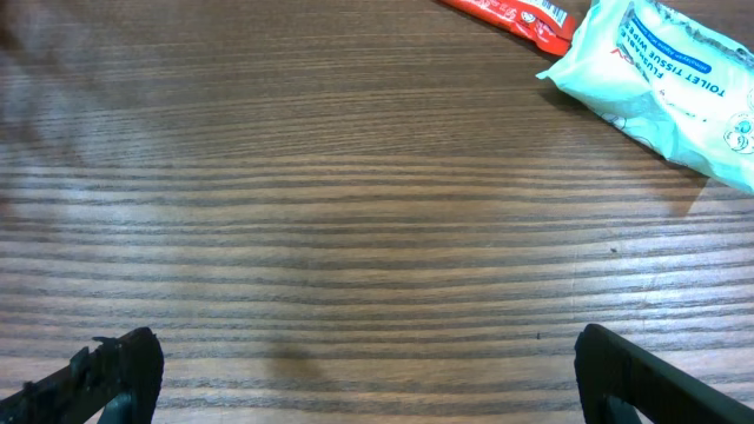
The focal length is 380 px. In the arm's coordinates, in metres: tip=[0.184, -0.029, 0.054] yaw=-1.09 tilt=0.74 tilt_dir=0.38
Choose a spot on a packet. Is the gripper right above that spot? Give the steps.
Packet: pixel (657, 72)
Where the gripper would land: (361, 337)
Offset right in the picture ≈ 0.142 m
Offset up in the picture ≈ 0.125 m
Picture right, in the arm's axes = (cos(yaw), sin(yaw)) = (cos(-1.09), sin(-1.09)) = (0.462, -0.887)
Picture up, in the arm's axes = (-sin(yaw), cos(yaw)) = (0.887, 0.462)
Move = offset right · picture right + offset up · picture up = 0.142 · (0.462, -0.887) + 0.125 · (0.887, 0.462) = (0.176, -0.068) m
Target = tip + move = (0.184, -0.029) + (0.176, -0.068) = (0.360, -0.097) m
Length of the move = √(0.176² + (-0.068)²) = 0.189 m
Lined up (within 0.02 m)? 0.189 ≥ 0.02, so no
